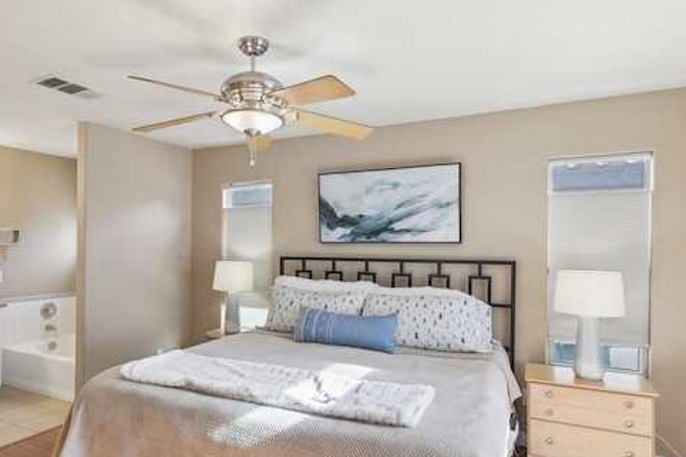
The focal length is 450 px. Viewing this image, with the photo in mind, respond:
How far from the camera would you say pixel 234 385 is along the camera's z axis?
2.04 metres

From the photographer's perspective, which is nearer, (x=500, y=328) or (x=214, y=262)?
(x=500, y=328)

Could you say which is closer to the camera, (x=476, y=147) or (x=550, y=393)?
(x=550, y=393)

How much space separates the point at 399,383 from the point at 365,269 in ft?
5.51

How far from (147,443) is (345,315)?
156 cm

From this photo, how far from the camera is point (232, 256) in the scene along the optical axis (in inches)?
178

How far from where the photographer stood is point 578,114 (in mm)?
3303

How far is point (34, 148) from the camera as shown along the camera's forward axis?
460 centimetres

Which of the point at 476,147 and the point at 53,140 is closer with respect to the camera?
the point at 476,147

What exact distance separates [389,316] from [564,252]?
1.35 m

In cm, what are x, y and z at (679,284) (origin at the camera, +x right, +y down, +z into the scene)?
(214, 36, 302)

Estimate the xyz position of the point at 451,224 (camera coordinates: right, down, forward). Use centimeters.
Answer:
(84, -3, 360)

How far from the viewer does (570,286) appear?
283cm

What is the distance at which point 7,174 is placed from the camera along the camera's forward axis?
446cm

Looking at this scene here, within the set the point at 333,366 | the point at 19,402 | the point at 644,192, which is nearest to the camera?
the point at 333,366

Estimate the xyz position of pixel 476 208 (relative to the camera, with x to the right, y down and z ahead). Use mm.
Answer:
(1016, -146, 3558)

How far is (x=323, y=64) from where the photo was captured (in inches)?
102

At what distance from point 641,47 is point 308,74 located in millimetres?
1764

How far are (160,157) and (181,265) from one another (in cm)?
112

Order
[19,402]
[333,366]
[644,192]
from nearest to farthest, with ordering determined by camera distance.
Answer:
[333,366]
[644,192]
[19,402]

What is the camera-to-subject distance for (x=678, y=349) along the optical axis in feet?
9.86

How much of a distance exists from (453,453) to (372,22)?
6.04 feet

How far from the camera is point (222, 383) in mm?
2055
